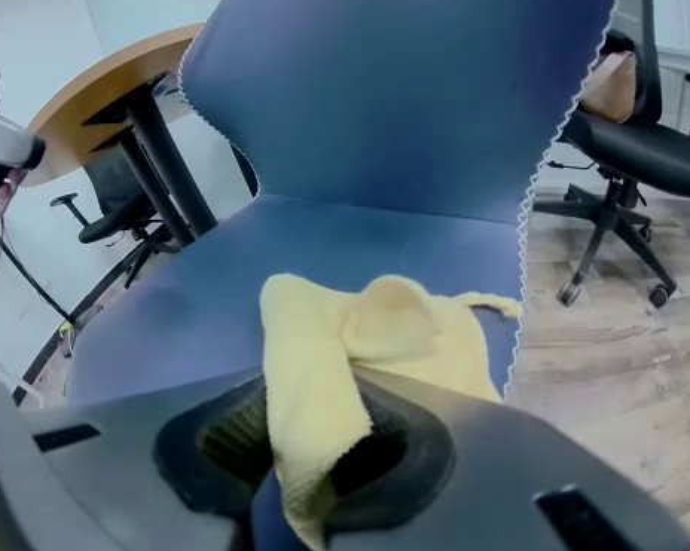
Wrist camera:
50 inches: is the spot at (167, 210) farther than that from the camera? (Y/N) Answer: N
Quick one: depth of the spot at (333, 204)? [inches] Answer: The depth of the spot at (333, 204) is 9.9 inches.
Give the depth of the spot at (237, 60) relative to the camera. [inches] Answer: From the viewpoint of this photo, the spot at (237, 60) is 6.8 inches away.
need distance the spot at (165, 383) to the spot at (167, 210)
[inches] Answer: The straight-line distance between the spot at (165, 383) and the spot at (167, 210) is 35.3 inches.
What's the depth to the spot at (128, 115)? [inches] Answer: The spot at (128, 115) appears at a camera distance of 11.9 inches.
What's the depth of the spot at (176, 320) in this frame? [inches] Answer: The distance from the camera to the spot at (176, 320) is 6.9 inches.
What distance is the spot at (207, 158) from the camera at? [inches] Answer: The spot at (207, 158) lies at roughly 43.9 inches from the camera.
Compute the norm of the vector from the spot at (237, 60) to the spot at (176, 320). [inches] Answer: The distance separating the spot at (237, 60) and the spot at (176, 320) is roughly 11.8 inches.
